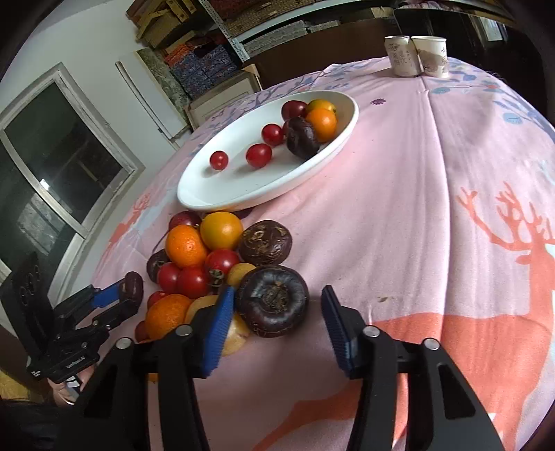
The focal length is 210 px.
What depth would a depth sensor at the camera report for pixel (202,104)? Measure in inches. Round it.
Pixel (202,104) sits about 49 inches away.
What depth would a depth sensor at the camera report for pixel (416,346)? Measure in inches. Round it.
Pixel (416,346) sits about 3 inches away.
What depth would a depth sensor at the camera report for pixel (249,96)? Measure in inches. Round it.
Pixel (249,96) sits about 23 inches away.
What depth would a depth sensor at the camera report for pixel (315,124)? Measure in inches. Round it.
Pixel (315,124) sits about 8 inches away.
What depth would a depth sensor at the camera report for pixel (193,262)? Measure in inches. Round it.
Pixel (193,262) sits about 7 inches away.
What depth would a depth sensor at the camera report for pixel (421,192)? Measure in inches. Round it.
Pixel (421,192) sits about 5 inches away.
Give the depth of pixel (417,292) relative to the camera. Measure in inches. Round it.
Roughly 4 inches.
